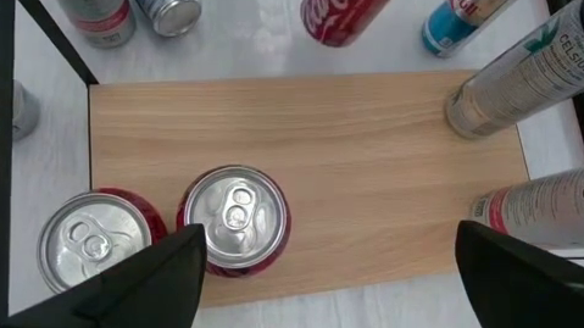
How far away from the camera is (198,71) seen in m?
0.40

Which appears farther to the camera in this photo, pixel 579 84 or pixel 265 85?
pixel 265 85

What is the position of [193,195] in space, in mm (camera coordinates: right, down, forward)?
(-53, 17, 210)

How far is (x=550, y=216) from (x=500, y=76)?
0.371ft

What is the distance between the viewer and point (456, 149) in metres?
0.38

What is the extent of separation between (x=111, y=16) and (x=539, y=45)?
0.34m

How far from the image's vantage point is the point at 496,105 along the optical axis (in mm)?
325

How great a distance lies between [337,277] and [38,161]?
0.29 meters

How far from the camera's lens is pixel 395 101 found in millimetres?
383

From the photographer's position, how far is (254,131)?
35.2 centimetres

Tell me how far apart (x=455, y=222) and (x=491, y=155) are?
0.08 metres

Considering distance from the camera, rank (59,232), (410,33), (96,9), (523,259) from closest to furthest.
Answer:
(523,259), (59,232), (96,9), (410,33)

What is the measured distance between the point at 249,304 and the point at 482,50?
0.39 metres

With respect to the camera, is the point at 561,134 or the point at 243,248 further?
the point at 561,134

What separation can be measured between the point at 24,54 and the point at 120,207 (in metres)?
0.27

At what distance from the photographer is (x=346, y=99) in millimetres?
375

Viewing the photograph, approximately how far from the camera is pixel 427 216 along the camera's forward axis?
1.179 feet

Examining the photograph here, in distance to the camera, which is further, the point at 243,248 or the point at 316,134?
the point at 316,134

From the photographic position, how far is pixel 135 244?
0.20 meters

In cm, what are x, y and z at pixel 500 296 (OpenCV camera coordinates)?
(4.7, 3.0, 8.6)

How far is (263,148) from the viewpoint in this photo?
1.146ft

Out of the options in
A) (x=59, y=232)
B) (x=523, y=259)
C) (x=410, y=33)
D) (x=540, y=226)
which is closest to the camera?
(x=523, y=259)

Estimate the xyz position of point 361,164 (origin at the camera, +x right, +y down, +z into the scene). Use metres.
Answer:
(0.063, 0.000, 0.361)
